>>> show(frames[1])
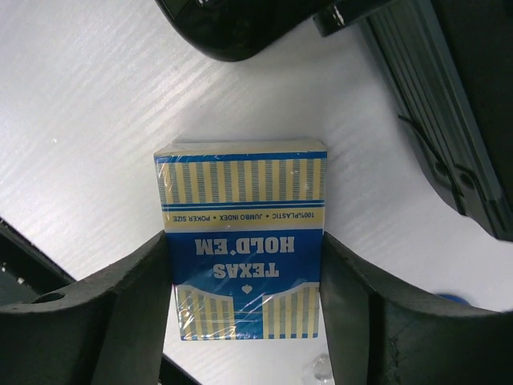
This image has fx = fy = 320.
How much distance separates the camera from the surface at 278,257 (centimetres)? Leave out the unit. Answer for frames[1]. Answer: 12.8
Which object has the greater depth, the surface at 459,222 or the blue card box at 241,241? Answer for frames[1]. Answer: surface at 459,222
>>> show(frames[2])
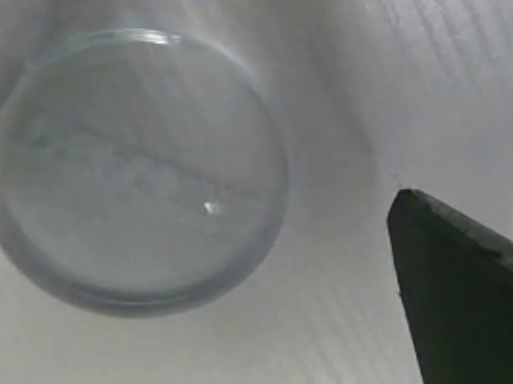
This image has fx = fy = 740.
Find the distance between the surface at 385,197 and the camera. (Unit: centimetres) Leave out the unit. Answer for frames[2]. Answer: 16.5
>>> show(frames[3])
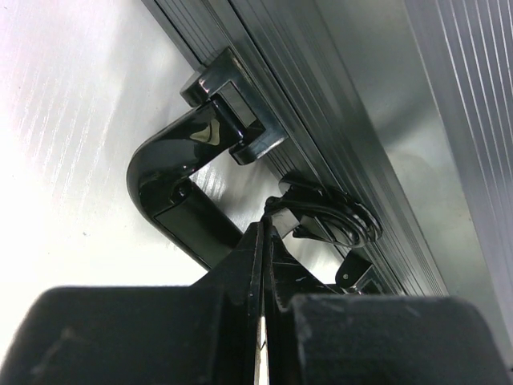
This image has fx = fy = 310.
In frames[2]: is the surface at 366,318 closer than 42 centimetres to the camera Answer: yes
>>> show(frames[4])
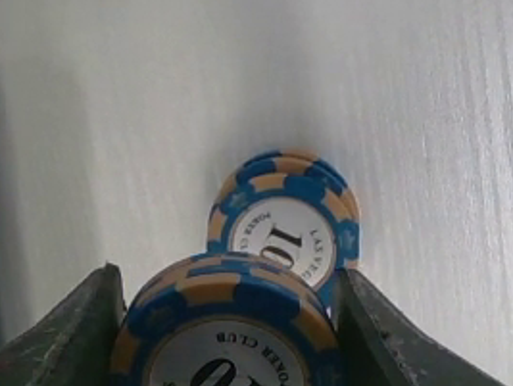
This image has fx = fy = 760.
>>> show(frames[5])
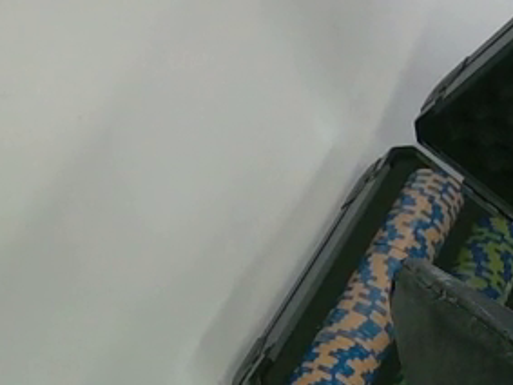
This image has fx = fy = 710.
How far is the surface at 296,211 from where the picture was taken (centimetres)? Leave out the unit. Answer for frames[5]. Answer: 48.9
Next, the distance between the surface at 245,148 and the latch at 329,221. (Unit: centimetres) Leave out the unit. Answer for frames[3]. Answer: 4.9
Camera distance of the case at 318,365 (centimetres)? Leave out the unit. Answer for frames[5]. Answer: 38.4
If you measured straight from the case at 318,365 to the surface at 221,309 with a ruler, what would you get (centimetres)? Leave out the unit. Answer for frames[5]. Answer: 8.1
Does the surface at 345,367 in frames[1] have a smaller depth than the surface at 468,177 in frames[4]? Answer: yes
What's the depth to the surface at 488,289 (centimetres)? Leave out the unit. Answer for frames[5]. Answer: 43.7
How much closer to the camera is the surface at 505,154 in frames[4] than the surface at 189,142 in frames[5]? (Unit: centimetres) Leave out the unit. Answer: 28.4
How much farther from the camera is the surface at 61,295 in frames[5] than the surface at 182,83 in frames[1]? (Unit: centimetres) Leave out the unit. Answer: 27.9
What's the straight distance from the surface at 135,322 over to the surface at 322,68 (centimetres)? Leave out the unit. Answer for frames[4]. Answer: 9.9
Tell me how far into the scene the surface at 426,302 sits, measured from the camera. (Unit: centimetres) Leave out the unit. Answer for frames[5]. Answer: 13.1
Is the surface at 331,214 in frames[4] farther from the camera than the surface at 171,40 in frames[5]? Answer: no
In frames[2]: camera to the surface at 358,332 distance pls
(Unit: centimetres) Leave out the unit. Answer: 18.1
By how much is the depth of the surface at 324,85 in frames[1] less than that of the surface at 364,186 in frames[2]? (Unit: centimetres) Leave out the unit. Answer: 3.4
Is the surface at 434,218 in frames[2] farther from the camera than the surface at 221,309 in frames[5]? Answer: no
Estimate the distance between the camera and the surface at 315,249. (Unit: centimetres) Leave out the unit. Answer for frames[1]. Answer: 12.7
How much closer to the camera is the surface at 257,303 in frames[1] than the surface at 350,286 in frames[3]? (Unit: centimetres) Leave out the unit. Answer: 2.9
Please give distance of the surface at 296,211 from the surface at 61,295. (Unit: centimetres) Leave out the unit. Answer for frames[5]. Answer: 17.0
